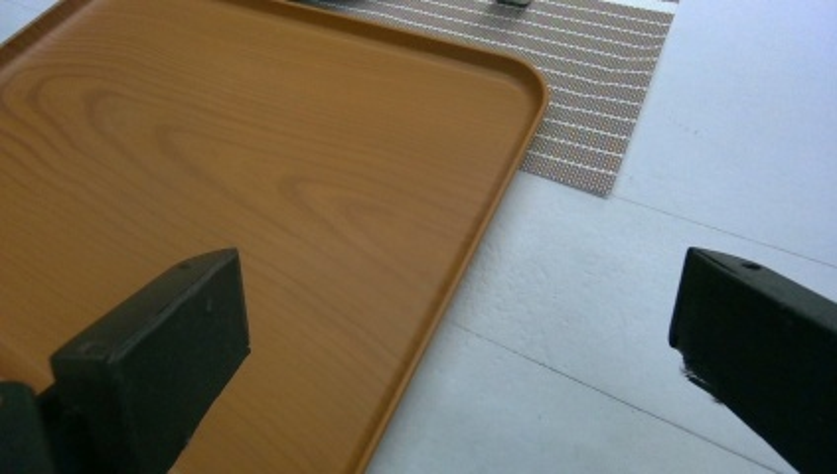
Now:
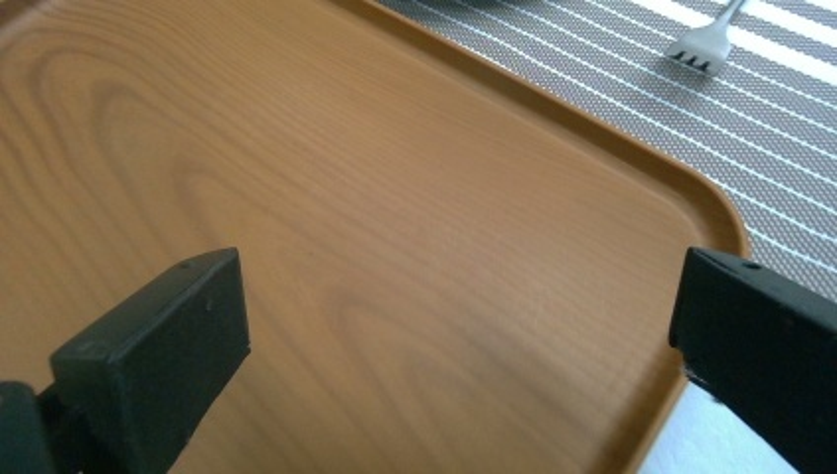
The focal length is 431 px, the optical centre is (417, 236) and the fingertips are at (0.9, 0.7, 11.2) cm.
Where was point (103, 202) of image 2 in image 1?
[106, 163]
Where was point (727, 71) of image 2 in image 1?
[534, 4]
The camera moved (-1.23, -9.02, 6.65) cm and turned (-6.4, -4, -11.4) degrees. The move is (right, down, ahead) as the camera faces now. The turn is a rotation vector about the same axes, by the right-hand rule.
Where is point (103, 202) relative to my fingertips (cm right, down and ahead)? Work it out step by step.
Match in image 1: (106, 163)
Lens distortion: small
With the camera's turn undone = (106, 163) rotated by (6.4, 4, 11.4) degrees = (165, 60)
Parallax in y = 60 - 202 = -142 px
Pixels from centre = 60 - 236 = -176 px
Depth = (focal length * move down - pixels from centre * move ahead) / parallax = (431 * (-9.02) - (-176) * 6.65) / (-142) = (-3887.62 - (-1170.4)) / (-142) = -2717.22 / (-142) = 19.1 cm
Right of the camera ≈ -14.1 cm
Down from the camera ≈ -1.5 cm
From the fingertips = (right, down, depth) - fingertips = (-14.1, -1.5, 19.1) - (0.9, 0.7, 11.2) = (-15.0, -2.2, 7.9) cm
Between the fingers? no
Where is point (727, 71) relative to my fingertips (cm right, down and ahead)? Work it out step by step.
Match in image 1: (534, 4)
Lens distortion: small
With the camera's turn undone = (534, 4) rotated by (6.4, 4, 11.4) degrees = (629, -35)
Parallax in y = -35 - 71 = -106 px
Pixels from centre = -35 - 236 = -271 px
Depth = (focal length * move down - pixels from centre * move ahead) / parallax = (431 * (-9.02) - (-271) * 6.65) / (-106) = (-3887.62 - (-1802.15)) / (-106) = -2085.47 / (-106) = 19.7 cm
Right of the camera ≈ 14.4 cm
Down from the camera ≈ -7.6 cm
From the fingertips = (right, down, depth) - fingertips = (14.4, -7.6, 19.7) - (0.9, 0.7, 11.2) = (13.5, -8.3, 8.5) cm
Between the fingers? no
